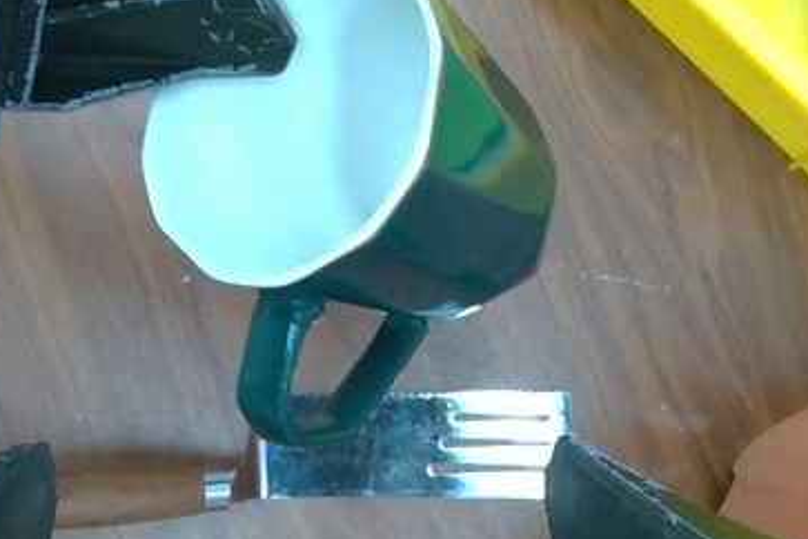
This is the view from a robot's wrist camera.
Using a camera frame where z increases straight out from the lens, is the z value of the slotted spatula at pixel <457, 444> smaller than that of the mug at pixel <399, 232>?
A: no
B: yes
A
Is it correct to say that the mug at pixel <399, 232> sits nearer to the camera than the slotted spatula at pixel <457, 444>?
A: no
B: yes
B
